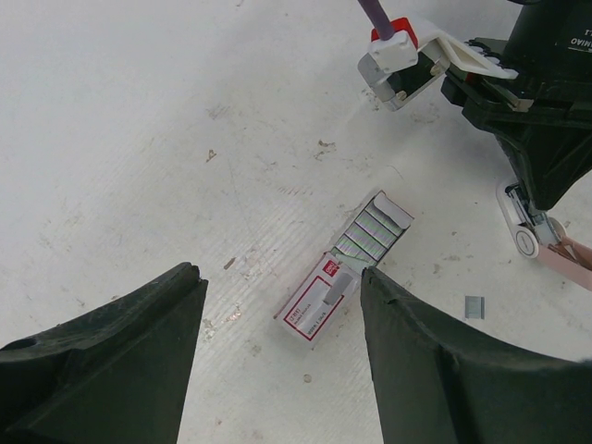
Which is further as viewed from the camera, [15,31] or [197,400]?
[15,31]

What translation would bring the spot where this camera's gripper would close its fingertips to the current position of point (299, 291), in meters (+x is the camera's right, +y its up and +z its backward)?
(0.009, -0.035, -0.157)

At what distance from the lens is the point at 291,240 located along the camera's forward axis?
32.9 cm

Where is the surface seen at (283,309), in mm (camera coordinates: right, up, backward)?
(-10, -67, -305)

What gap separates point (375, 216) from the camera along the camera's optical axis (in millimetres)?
323

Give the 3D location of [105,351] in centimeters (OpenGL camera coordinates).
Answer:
(-3.6, -2.4, -7.4)

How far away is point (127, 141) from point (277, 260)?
0.17 meters

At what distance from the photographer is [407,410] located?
8.5 centimetres

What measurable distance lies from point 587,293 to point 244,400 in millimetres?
289

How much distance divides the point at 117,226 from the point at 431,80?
0.26 metres

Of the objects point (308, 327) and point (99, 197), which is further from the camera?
point (99, 197)

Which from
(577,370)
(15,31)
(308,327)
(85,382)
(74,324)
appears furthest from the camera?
(15,31)

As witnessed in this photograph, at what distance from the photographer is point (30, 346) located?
0.236 ft

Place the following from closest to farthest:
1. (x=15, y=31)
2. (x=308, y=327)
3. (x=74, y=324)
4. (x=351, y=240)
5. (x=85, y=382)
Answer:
(x=85, y=382)
(x=74, y=324)
(x=308, y=327)
(x=351, y=240)
(x=15, y=31)

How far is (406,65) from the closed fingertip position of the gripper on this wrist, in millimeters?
124

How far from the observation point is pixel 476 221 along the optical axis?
330 mm

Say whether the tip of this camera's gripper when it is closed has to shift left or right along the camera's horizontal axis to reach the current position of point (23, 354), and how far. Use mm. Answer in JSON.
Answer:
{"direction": "left", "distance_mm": 38}

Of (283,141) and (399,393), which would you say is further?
(283,141)

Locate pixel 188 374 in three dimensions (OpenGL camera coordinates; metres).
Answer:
(-0.036, -0.050, -0.130)

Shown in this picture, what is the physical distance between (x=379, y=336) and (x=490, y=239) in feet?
0.84

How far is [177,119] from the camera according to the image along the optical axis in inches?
13.51

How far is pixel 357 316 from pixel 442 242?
0.303 ft

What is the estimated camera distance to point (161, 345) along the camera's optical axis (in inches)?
4.08

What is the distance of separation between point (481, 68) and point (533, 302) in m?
0.20

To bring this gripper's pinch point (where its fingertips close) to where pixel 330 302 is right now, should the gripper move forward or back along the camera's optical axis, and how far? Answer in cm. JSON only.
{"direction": "forward", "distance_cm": 15.3}

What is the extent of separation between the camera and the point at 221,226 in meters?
0.33

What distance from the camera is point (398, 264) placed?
326 millimetres
